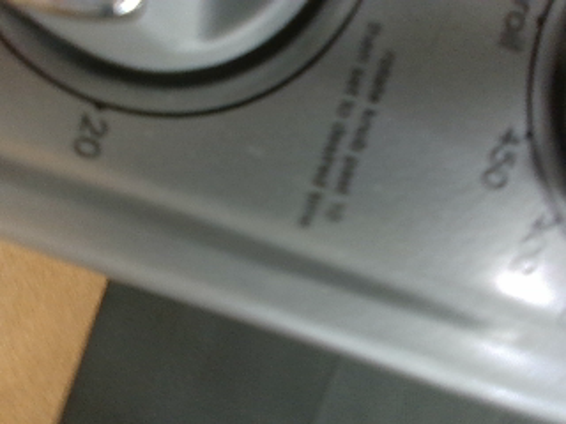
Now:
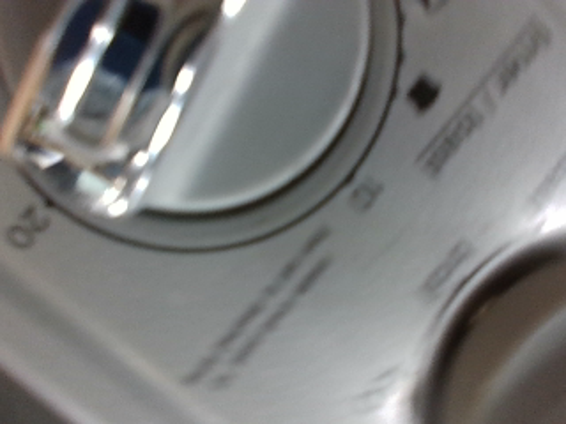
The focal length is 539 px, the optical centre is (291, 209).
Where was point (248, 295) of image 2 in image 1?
[324, 123]
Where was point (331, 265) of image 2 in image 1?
[395, 60]
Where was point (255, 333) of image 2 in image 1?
[346, 157]
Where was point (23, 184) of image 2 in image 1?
[69, 95]
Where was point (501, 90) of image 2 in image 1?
out of view
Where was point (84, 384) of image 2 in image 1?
[204, 266]
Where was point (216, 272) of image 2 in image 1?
[284, 112]
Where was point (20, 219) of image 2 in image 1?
[80, 131]
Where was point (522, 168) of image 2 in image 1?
out of view
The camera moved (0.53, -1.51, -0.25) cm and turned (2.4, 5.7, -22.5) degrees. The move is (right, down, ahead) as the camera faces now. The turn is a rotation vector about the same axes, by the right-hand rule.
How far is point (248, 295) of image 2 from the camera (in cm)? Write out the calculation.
In image 1: (324, 123)
Lens distortion: small
Corrected for the turn = (324, 123) rotated by (-2.4, -5.7, 22.5) degrees = (297, 154)
Parallax in y = 154 - 295 = -141 px
Pixels from centre = 154 - 209 = -55 px
Depth = (focal length · move down - pixels from centre · move ahead) / parallax = (539 · (-1.51) - (-55) · (-0.25)) / (-141) = (-813.89 - 13.75) / (-141) = -827.64 / (-141) = 5.9 cm
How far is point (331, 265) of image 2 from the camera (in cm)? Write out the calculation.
In image 1: (395, 60)
Lens distortion: small
Corrected for the turn = (395, 60) rotated by (-2.4, -5.7, 22.5) degrees = (384, 125)
Parallax in y = 125 - 265 = -140 px
Pixels from centre = 125 - 209 = -84 px
Depth = (focal length · move down - pixels from centre · move ahead) / parallax = (539 · (-1.51) - (-84) · (-0.25)) / (-140) = (-813.89 - 21) / (-140) = -834.89 / (-140) = 6.0 cm
